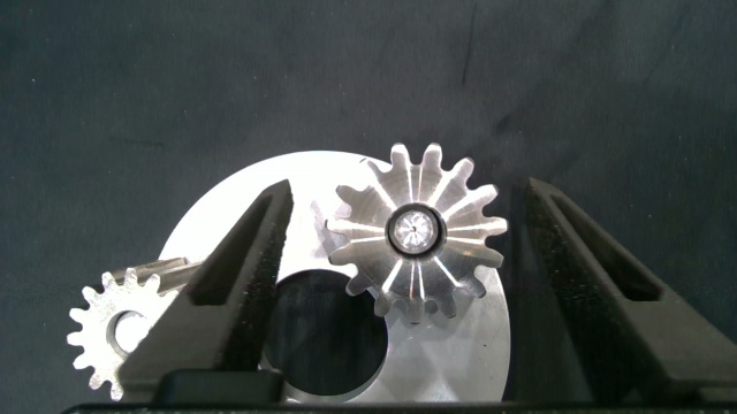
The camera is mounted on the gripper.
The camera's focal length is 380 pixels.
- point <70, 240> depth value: 15 cm
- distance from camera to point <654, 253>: 13 cm
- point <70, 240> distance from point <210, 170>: 7 cm
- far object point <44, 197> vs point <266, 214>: point <44, 197>
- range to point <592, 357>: 8 cm
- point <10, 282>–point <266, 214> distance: 14 cm
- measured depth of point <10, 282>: 16 cm
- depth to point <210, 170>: 15 cm
